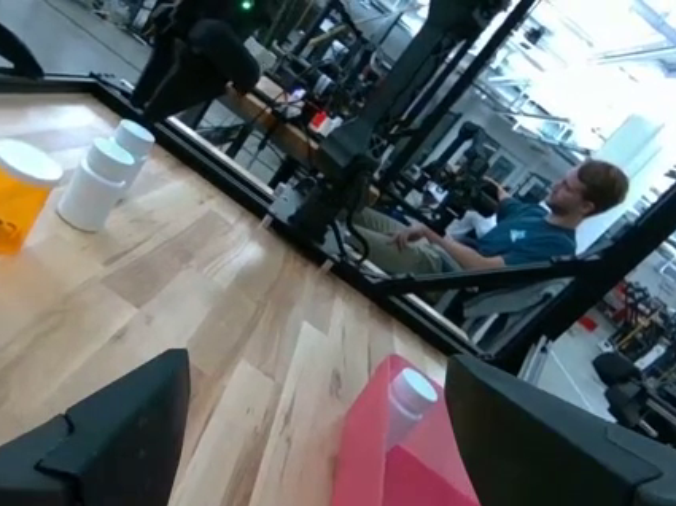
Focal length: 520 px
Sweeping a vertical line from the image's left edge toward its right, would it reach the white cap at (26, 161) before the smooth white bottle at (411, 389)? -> yes
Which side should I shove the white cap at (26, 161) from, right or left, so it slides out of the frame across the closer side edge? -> right
